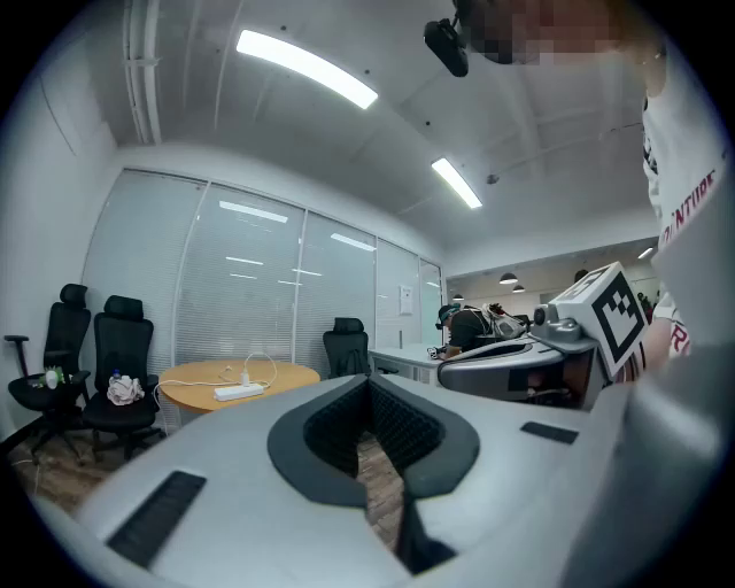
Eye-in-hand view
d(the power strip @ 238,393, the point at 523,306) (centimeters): 747
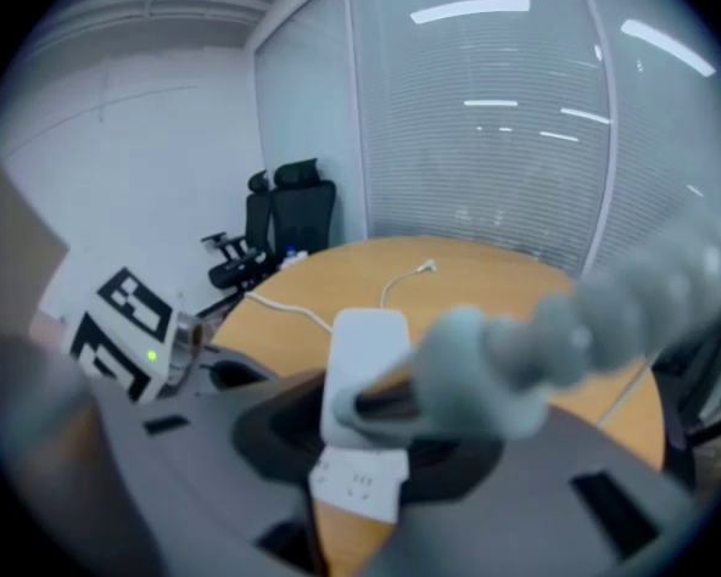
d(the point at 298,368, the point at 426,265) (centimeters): 40
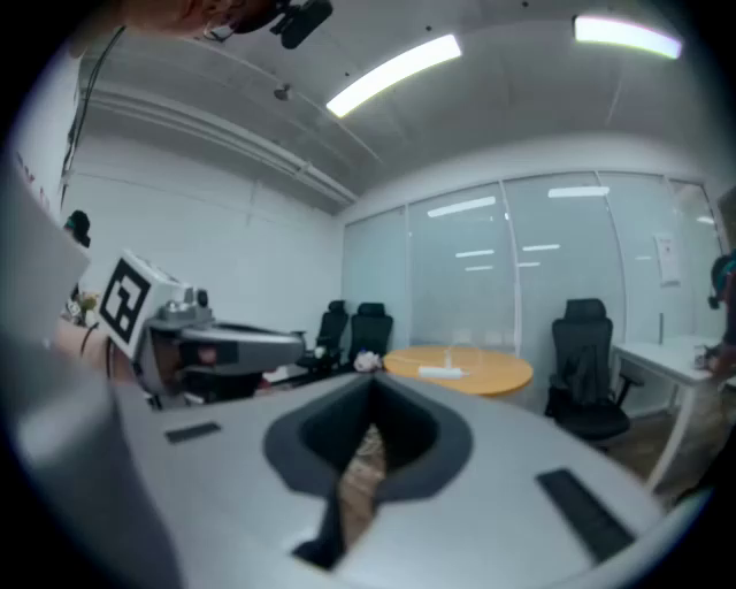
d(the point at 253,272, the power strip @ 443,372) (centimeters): 206
